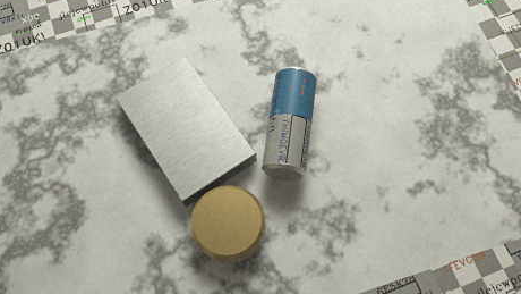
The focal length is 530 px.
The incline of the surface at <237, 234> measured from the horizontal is 0°.
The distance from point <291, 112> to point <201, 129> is 0.11 metres.
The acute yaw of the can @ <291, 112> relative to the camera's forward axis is 12°.
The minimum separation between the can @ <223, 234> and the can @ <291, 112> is 0.03 metres.
